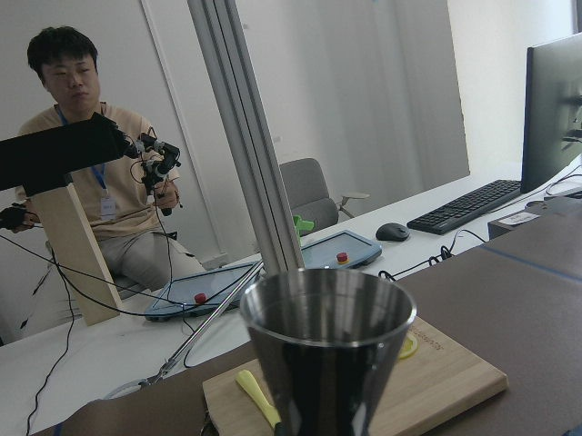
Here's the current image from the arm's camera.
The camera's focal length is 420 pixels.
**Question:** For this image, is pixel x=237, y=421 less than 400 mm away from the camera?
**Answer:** No.

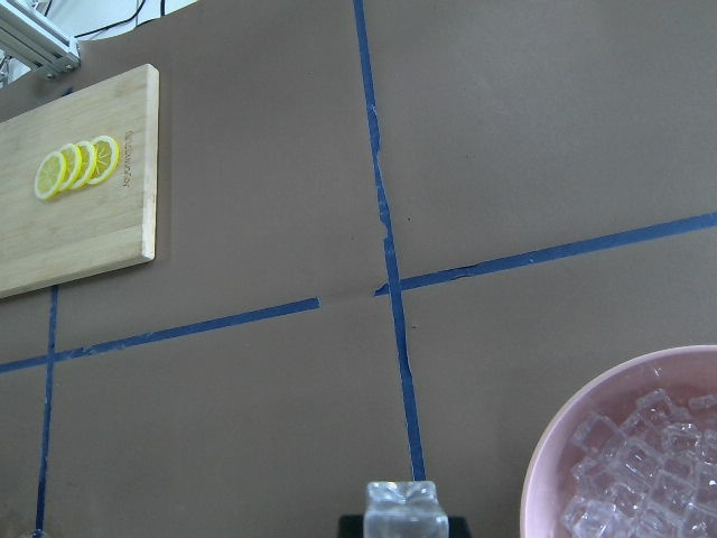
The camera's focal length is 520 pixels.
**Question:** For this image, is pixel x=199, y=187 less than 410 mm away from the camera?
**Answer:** No.

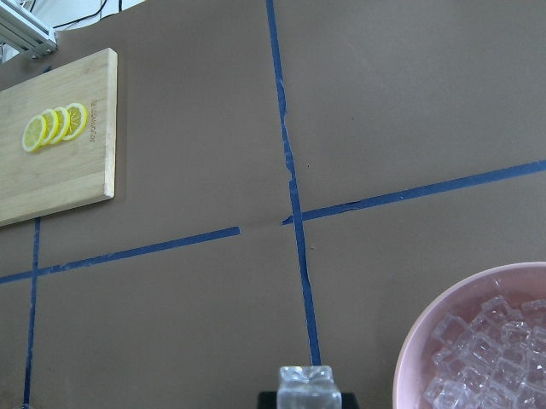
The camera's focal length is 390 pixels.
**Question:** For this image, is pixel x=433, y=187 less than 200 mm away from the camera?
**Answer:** No.

